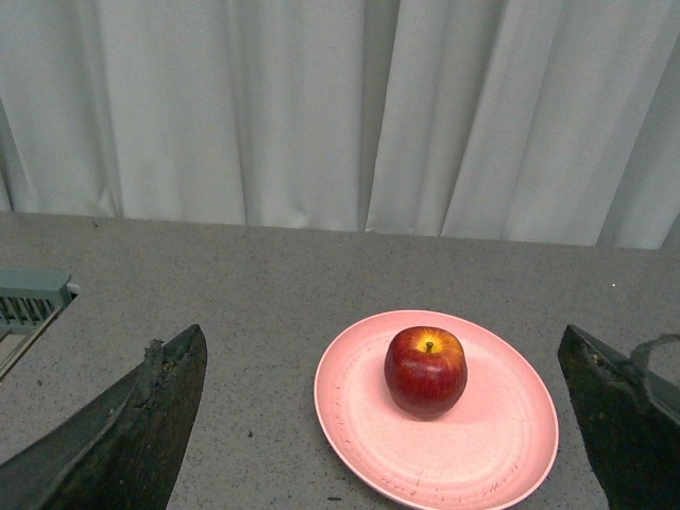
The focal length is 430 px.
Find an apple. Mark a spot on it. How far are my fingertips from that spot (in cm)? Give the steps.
Where the fingertips would meet: at (382, 338), depth ≈ 10.2 cm
Apple: at (426, 367), depth ≈ 36.5 cm
Ahead = object depth - fingertip depth = 36.5 - 10.2 = 26.3 cm
Right of the fingertips ≈ 6.5 cm
Down from the fingertips ≈ 7.3 cm
Distance = √(ahead² + right² + down²) = √(26.3² + 6.5² + 7.3²) = 28.1 cm
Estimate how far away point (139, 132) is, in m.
0.629
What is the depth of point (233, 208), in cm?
69.5
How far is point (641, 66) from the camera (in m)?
0.556
